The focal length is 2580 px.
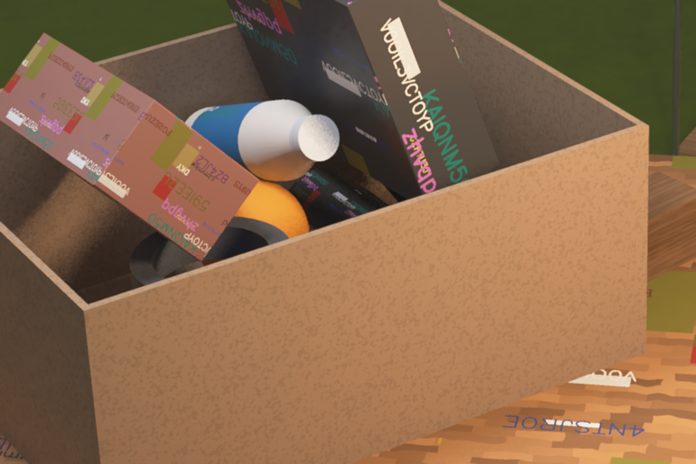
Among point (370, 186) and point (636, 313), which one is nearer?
point (636, 313)

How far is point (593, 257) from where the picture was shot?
5.468 ft

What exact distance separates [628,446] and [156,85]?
0.425 m

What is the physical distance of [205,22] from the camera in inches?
153.90

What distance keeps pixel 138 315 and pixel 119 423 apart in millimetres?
70

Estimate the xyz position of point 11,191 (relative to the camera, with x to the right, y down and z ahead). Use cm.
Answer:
(-23.1, -2.8, 176.8)

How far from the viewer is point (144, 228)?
6.033ft

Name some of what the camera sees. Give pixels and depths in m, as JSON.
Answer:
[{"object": "box", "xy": [125, 146], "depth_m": 1.574}]

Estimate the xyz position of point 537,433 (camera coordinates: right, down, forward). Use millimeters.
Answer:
(121, 129, 1648)

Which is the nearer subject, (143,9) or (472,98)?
(472,98)

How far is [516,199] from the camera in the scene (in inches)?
63.46

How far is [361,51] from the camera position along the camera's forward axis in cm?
160.5

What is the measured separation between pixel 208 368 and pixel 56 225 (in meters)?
0.300

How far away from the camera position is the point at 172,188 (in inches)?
63.00

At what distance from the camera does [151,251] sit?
5.417 feet

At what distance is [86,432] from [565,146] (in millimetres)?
403

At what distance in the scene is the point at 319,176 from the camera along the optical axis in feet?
5.995

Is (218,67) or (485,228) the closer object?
(485,228)
